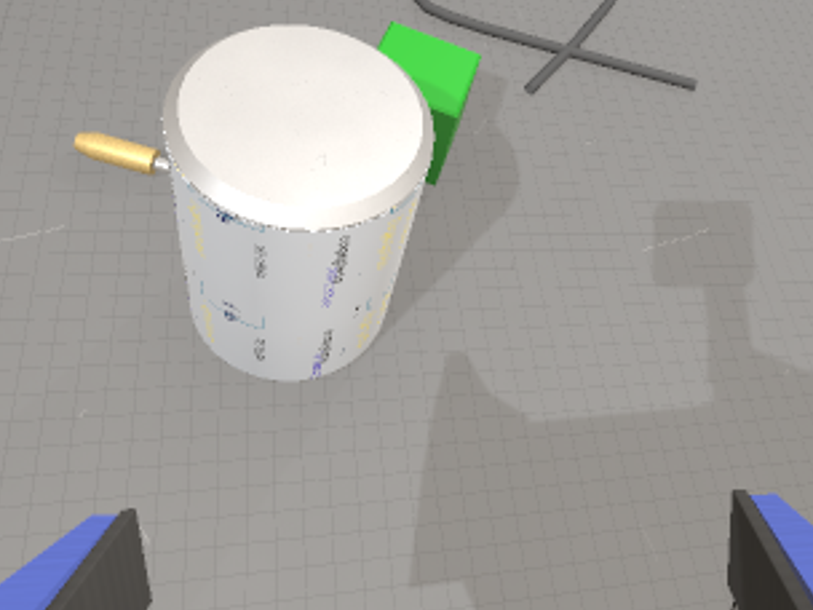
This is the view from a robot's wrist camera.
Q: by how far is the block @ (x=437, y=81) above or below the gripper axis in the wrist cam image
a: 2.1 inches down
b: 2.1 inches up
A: b: 2.1 inches up
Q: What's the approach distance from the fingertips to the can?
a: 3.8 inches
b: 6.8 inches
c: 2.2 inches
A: a: 3.8 inches
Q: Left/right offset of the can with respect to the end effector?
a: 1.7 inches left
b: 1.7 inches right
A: a: 1.7 inches left
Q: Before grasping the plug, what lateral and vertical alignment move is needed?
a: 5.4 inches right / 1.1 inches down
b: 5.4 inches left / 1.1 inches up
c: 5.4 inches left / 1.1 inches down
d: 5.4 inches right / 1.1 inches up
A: b: 5.4 inches left / 1.1 inches up
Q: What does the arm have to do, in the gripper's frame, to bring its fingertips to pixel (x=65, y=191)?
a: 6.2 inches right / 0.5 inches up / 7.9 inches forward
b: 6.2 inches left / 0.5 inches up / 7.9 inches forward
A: b: 6.2 inches left / 0.5 inches up / 7.9 inches forward
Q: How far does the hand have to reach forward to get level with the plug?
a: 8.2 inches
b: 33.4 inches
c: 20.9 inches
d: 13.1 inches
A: a: 8.2 inches
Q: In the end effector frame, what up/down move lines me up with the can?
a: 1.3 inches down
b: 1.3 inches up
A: b: 1.3 inches up
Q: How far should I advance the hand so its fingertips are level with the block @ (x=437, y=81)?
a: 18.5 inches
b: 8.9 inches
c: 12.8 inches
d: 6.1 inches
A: b: 8.9 inches
